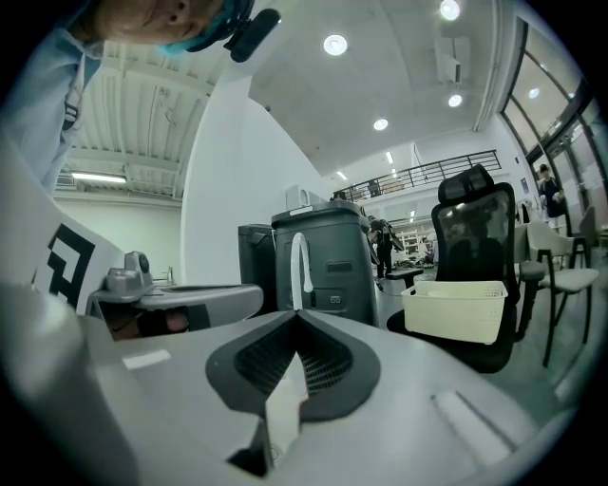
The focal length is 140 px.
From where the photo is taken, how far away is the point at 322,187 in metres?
3.263

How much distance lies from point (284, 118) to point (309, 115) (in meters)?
0.786

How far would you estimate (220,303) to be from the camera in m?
0.091

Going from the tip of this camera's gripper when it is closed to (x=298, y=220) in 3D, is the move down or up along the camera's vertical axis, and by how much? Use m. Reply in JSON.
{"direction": "up", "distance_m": 0.157}

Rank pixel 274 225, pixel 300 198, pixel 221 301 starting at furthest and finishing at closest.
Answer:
pixel 300 198
pixel 274 225
pixel 221 301

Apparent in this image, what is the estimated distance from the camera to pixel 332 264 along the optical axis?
0.667 metres

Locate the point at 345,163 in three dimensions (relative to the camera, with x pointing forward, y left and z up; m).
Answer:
(5.481, -1.780, 3.214)

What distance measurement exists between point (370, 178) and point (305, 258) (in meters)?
6.336

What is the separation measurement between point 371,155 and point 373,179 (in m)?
1.037

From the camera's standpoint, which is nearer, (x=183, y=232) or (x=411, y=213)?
(x=183, y=232)

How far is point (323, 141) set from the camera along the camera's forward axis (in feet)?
15.207

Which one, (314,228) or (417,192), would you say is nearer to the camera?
(314,228)

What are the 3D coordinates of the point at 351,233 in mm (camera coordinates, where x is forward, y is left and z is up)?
(662, -229, 34)

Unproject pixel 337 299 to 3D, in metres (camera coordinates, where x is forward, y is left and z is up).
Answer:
(0.638, -0.164, -0.280)

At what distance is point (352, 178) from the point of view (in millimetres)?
5863

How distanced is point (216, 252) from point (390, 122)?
18.982 feet

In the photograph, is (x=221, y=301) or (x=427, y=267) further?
(x=427, y=267)

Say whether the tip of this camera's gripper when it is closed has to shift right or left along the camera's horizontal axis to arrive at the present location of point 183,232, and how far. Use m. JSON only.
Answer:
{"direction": "left", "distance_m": 0.445}

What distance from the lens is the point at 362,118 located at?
3491 mm

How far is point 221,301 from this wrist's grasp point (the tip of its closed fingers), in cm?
5.5

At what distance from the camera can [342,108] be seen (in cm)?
327.6

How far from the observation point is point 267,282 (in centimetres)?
104.5

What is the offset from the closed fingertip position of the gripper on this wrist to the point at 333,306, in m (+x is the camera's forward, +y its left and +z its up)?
(0.534, -0.155, -0.262)

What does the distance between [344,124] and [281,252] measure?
5.096 metres

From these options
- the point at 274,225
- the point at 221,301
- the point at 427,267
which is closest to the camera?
the point at 221,301

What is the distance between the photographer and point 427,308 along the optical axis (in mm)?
343

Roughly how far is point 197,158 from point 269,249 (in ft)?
2.504
